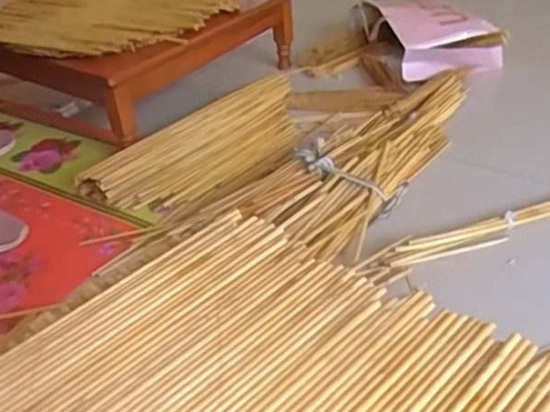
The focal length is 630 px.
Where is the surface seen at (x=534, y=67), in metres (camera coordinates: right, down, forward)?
(0.737, -0.393, 1.800)

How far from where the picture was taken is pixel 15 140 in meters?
1.627

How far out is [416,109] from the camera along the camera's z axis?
1551 mm

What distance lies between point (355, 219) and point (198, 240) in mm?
525

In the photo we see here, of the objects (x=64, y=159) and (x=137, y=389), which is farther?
(x=64, y=159)

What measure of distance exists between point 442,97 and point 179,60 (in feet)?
2.146

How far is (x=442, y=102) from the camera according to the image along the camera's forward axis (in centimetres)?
156.2

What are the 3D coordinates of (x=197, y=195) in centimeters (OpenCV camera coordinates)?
(-17.1, -2.2, 136.8)

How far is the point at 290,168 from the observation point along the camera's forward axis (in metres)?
1.249

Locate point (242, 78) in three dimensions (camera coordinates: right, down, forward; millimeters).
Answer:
(-98, -383, 1882)

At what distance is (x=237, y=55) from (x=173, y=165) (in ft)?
1.653

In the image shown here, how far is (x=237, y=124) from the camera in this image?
1565 mm

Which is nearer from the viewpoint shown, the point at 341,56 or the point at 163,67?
the point at 163,67

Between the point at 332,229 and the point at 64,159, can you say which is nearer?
the point at 332,229

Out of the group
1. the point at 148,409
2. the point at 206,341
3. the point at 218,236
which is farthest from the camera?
the point at 218,236

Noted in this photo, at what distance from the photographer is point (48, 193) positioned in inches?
56.25

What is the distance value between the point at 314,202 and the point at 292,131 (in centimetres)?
39.5

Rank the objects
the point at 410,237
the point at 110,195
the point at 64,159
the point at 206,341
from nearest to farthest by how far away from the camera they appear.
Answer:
the point at 206,341 < the point at 410,237 < the point at 110,195 < the point at 64,159

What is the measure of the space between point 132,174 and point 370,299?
2.884 ft

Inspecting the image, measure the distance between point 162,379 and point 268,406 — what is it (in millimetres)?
102

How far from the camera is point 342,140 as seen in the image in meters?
1.335

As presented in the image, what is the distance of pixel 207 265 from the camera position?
69.1 cm

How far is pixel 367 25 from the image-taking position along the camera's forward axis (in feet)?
6.099
